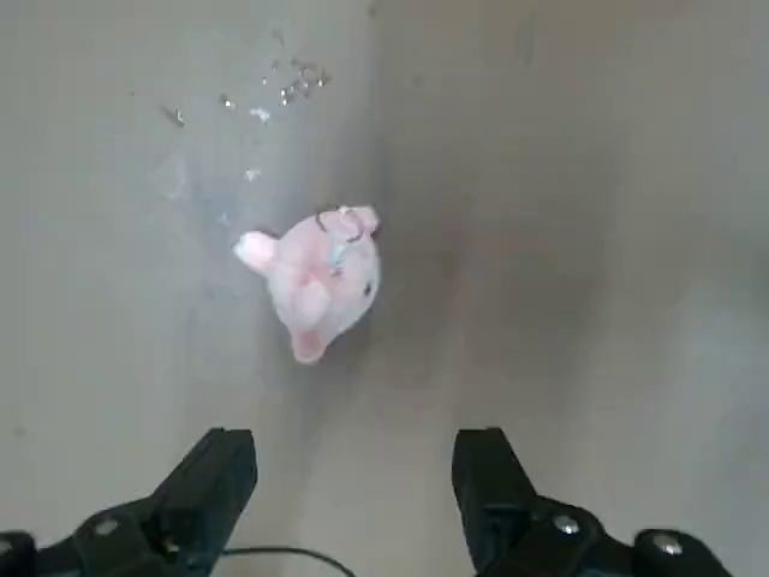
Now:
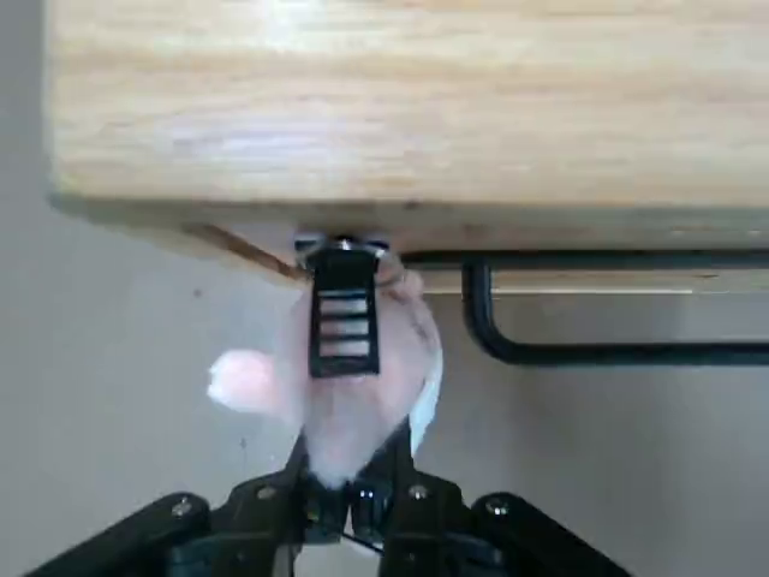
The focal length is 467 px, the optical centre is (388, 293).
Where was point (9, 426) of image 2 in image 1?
out of view
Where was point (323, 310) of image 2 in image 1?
moved
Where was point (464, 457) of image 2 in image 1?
[513, 65]
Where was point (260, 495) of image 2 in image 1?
on the gripper
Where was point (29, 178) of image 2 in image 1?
out of view
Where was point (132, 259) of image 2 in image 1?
out of view
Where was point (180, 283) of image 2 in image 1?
out of view
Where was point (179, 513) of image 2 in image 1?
on the gripper
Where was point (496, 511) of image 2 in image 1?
on the gripper
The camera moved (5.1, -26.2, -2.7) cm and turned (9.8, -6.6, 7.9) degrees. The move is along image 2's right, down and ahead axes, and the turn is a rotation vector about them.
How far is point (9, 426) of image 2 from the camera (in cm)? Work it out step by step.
In image 1: out of view, so can't triangulate
Depth by eye ≈ 37.2 cm
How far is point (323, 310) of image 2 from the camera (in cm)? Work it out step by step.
In image 1: it moved, so can't triangulate
Depth by eye ≈ 10.7 cm
